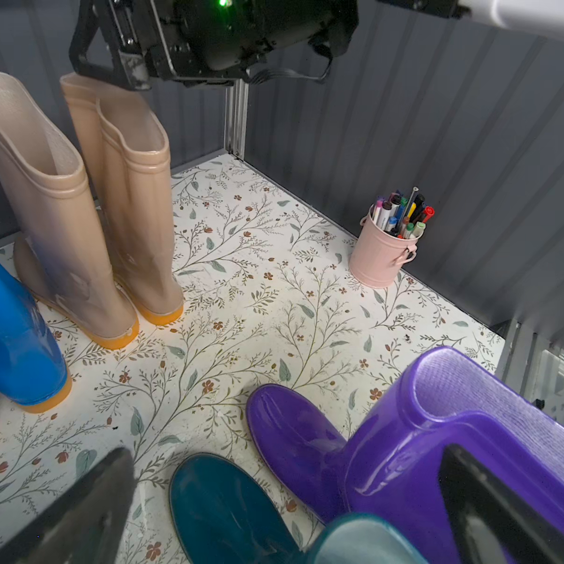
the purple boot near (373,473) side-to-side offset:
Right: 6.2 cm.
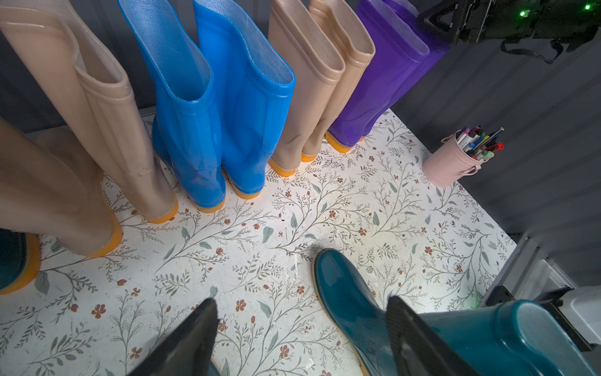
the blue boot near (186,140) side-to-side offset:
Left: 12.0 cm.
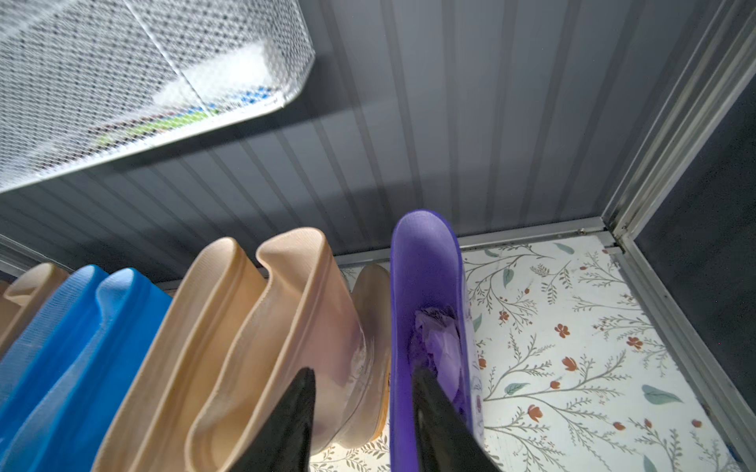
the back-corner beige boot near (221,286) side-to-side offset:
Left: 11.8 cm.
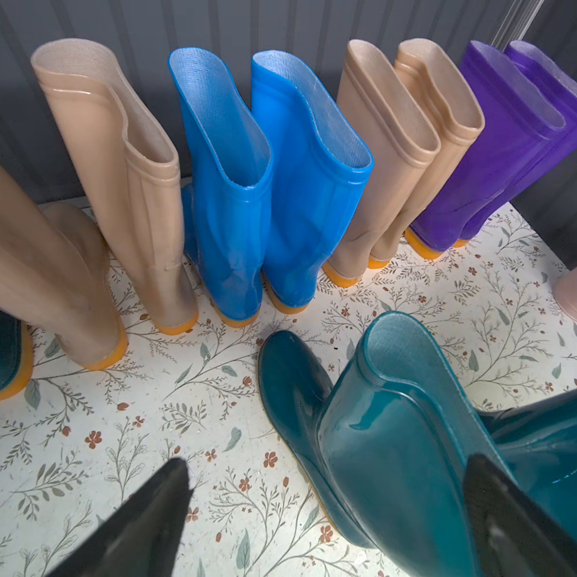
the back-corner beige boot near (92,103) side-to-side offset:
Left: 18.5 cm.
